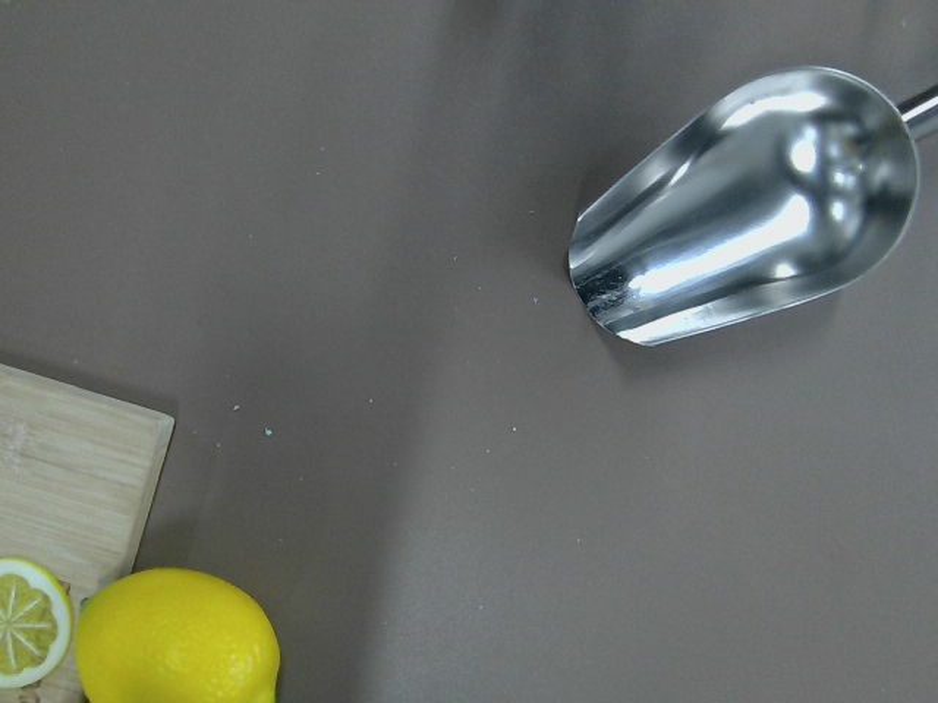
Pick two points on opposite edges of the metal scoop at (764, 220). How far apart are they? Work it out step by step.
True size ≈ 9.7 cm
Opposite edges: (727, 95), (790, 307)
Size in the image = sqrt((790 - 727)^2 + (307 - 95)^2) = 221 px
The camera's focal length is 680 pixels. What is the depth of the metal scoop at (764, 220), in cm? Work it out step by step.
Distance = focal length * true size / size in the image = 680 * 9.7 / 221 = 29.8 cm
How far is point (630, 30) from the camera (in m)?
0.330
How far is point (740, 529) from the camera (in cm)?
32.9
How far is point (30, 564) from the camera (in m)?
0.309
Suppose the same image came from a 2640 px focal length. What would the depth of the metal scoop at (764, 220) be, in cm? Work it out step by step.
Distance = focal length * true size / size in the image = 2640 * 9.7 / 221 = 115.9 cm
